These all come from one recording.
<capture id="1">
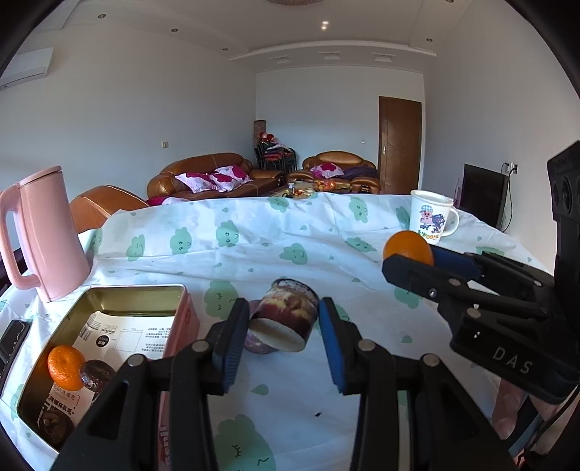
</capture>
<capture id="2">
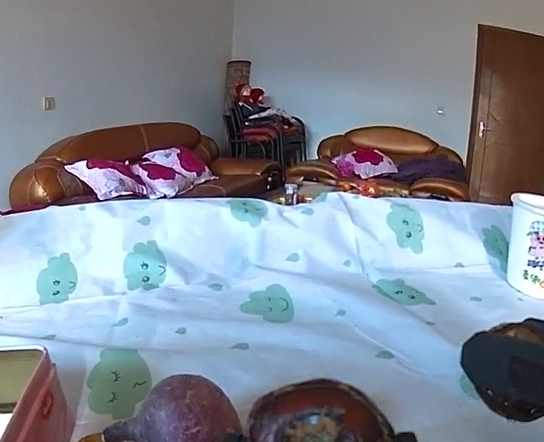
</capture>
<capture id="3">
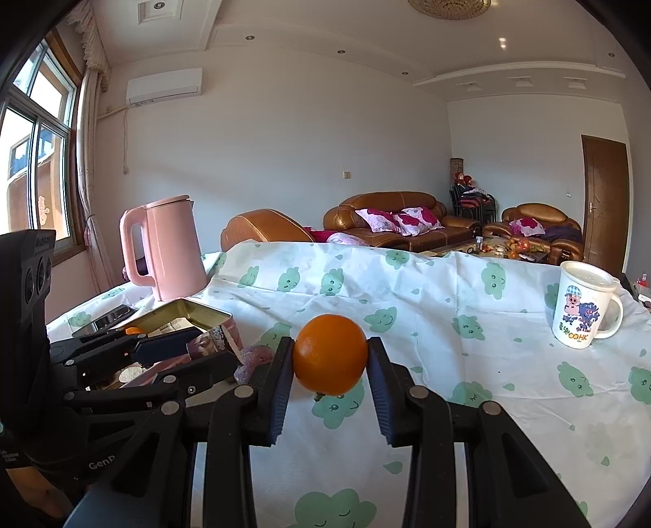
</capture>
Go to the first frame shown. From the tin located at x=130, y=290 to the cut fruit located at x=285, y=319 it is 0.20 m.
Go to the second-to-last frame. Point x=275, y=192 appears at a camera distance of 3.47 m.
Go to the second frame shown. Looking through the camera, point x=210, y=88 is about 4.43 m away.
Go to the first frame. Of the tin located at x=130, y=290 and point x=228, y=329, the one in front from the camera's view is point x=228, y=329.
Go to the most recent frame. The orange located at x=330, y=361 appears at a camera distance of 0.10 m.
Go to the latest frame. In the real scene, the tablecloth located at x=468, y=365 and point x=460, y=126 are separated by 4.95 m, point to point.
